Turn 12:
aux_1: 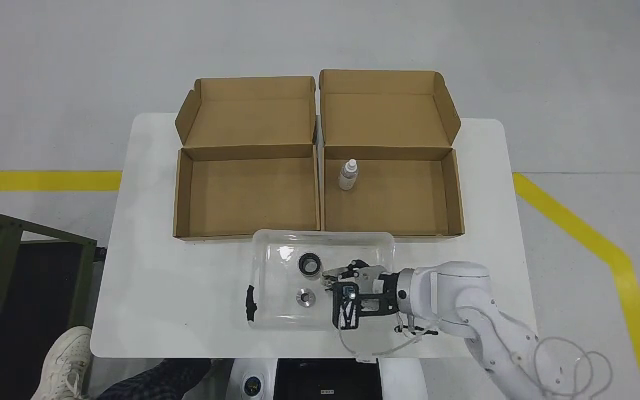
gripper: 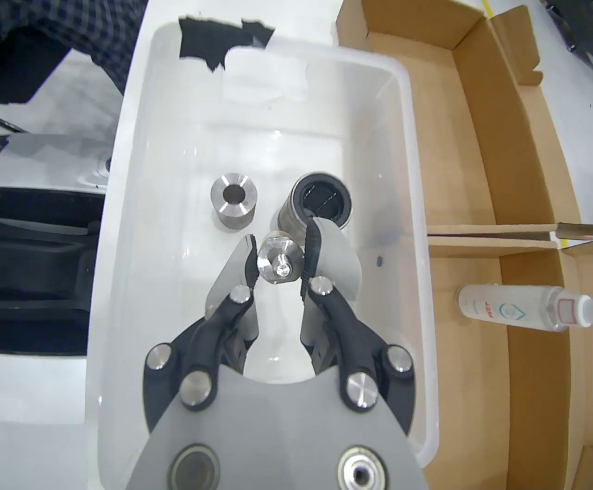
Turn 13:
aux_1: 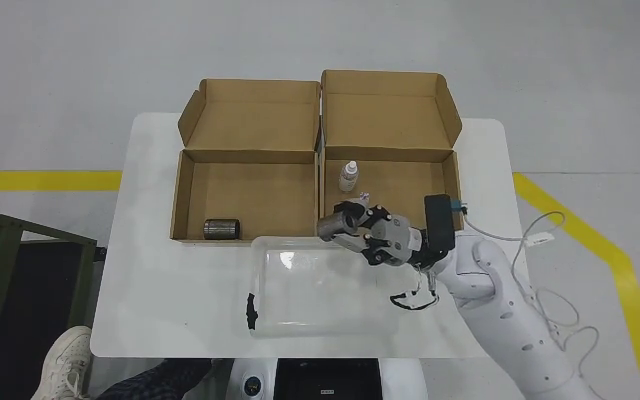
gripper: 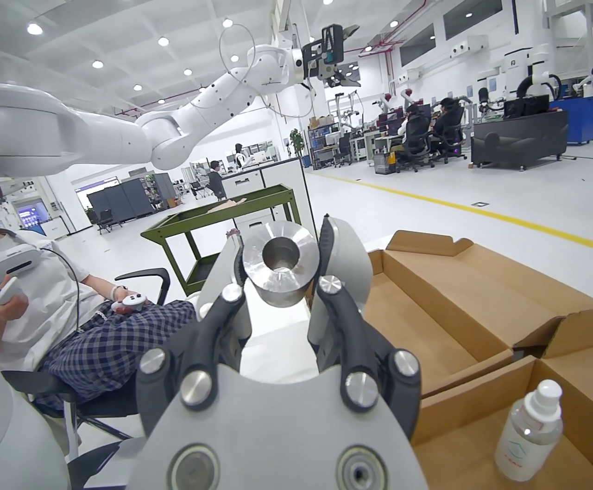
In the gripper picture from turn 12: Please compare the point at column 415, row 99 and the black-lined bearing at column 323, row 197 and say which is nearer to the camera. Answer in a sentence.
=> Pretty sure it's the black-lined bearing at column 323, row 197.
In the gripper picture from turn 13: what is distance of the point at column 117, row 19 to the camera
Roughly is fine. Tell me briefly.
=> 130 inches from the camera.
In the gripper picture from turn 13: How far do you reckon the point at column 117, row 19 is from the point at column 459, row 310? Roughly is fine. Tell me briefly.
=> Estimated: 221 inches.
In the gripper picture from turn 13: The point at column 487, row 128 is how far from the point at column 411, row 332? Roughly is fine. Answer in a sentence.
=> My estimate is 158 inches.
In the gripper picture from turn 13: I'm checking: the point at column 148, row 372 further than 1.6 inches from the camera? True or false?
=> true
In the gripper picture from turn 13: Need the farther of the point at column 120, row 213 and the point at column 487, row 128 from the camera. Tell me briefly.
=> The point at column 120, row 213, I'd say.
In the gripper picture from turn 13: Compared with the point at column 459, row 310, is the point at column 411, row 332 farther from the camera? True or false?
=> true
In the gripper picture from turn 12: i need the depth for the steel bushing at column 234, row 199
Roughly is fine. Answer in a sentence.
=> I'd say 7 inches.
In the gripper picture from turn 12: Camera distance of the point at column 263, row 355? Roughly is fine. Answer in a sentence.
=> It's 8 inches away.
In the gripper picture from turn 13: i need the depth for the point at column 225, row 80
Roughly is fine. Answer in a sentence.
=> It's 21 inches away.
